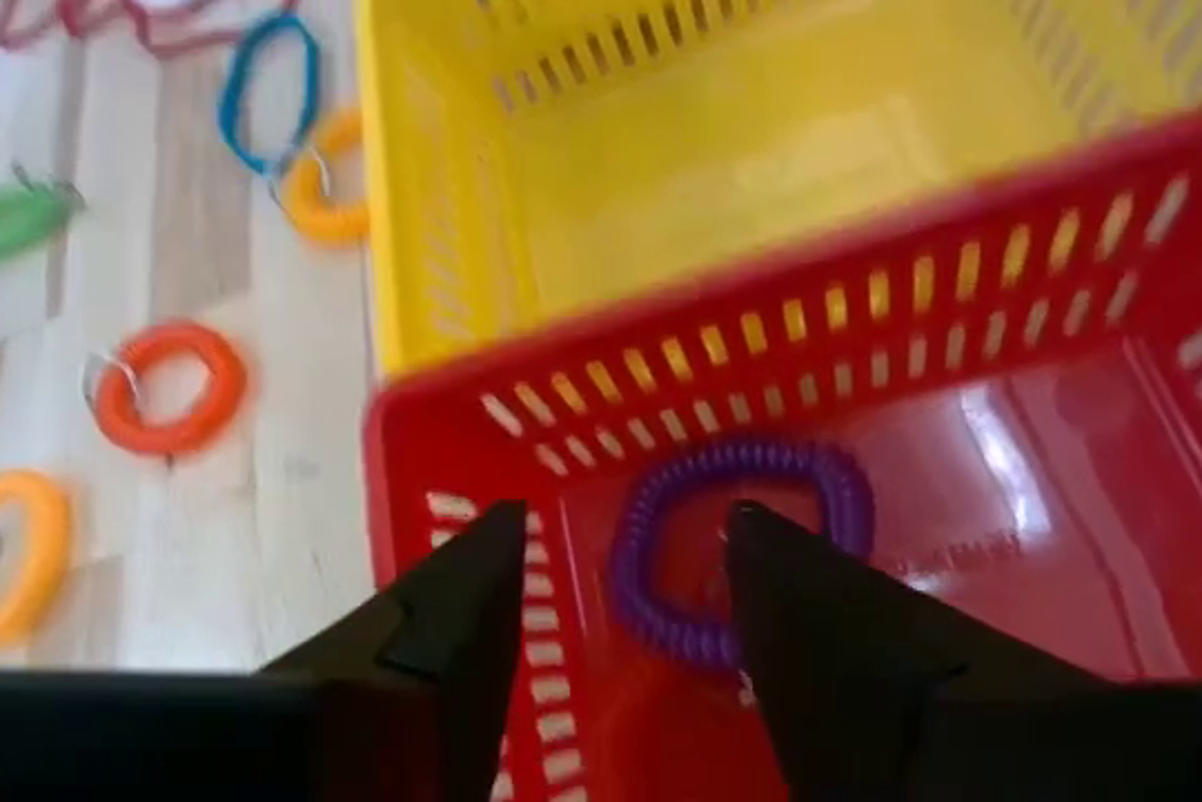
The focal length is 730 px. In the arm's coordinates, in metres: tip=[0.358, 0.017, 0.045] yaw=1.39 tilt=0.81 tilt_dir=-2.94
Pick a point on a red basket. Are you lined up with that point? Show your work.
Red basket: at (1009, 337)
Where the gripper would land if it went straight down: (695, 576)
Error right in the picture ≈ 0.065 m
Error up in the picture ≈ 0.038 m
Picture right, in the arm's axes = (cos(yaw), sin(yaw)) = (cos(1.39), sin(1.39)) = (0.180, 0.984)
Picture up, in the arm's axes = (-sin(yaw), cos(yaw)) = (-0.984, 0.180)
Move = error right × picture right + error up × picture up = 0.065 × (0.180, 0.984) + 0.038 × (-0.984, 0.180) = (-0.026, 0.071) m
New position = tip + move = (0.358, 0.017) + (-0.026, 0.071) = (0.332, 0.088) m
Distance to move = √((-0.026)² + 0.071²) = 0.076 m
Lined up (within 0.02 m)? 0.076 ≥ 0.02, so no
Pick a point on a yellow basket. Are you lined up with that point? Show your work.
Yellow basket: at (617, 141)
Where the gripper would land if it went straight down: (695, 576)
Error right in the picture ≈ -0.012 m
Error up in the picture ≈ 0.118 m
Picture right, in the arm's axes = (cos(yaw), sin(yaw)) = (cos(1.39), sin(1.39)) = (0.180, 0.984)
Picture up, in the arm's axes = (-sin(yaw), cos(yaw)) = (-0.984, 0.180)
Move = error right × picture right + error up × picture up = -0.012 × (0.180, 0.984) + 0.118 × (-0.984, 0.180) = (-0.118, 0.009) m
New position = tip + move = (0.358, 0.017) + (-0.118, 0.009) = (0.240, 0.026) m
Distance to move = √((-0.118)² + 0.009²) = 0.118 m
Lined up (within 0.02 m)? 0.118 ≥ 0.02, so no
